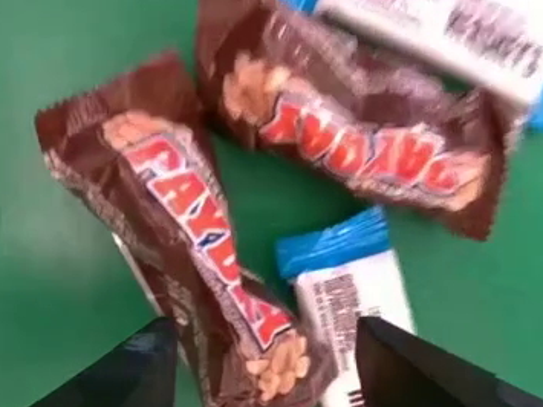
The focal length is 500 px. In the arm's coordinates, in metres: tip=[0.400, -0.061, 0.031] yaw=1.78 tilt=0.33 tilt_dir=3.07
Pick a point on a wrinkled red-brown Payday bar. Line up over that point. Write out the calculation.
Wrinkled red-brown Payday bar: at (188, 254)
Where the gripper would land: (276, 340)
Offset right in the picture ≈ -0.019 m
Offset up in the picture ≈ 0.019 m
Picture right, in the arm's axes = (cos(yaw), sin(yaw)) = (cos(1.78), sin(1.78)) = (-0.208, 0.978)
Picture up, in the arm's axes = (-sin(yaw), cos(yaw)) = (-0.978, -0.208)
Move = offset right × picture right + offset up × picture up = -0.019 × (-0.208, 0.978) + 0.019 × (-0.978, -0.208) = (-0.015, -0.023) m
Goal = tip + move = (0.400, -0.061) + (-0.015, -0.023) = (0.385, -0.084) m
Length of the move = √((-0.015)² + (-0.023)²) = 0.027 m
Lined up before the move (within 0.02 m)? 0.027 ≥ 0.02, so no
